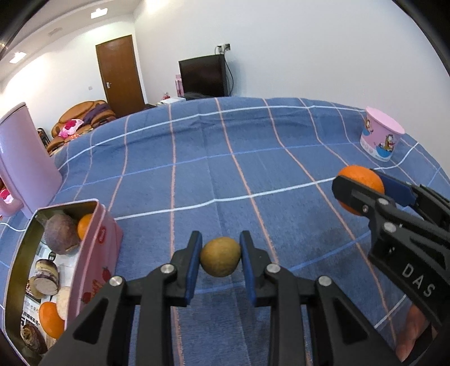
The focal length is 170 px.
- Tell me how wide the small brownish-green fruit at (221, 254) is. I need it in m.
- 0.023 meters
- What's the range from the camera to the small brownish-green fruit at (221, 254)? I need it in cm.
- 9.6 centimeters
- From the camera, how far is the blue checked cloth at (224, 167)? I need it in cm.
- 23.3 centimeters
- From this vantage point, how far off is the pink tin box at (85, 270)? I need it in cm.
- 9.3 centimeters
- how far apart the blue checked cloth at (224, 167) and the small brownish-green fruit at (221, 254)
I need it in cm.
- 15.5 centimeters
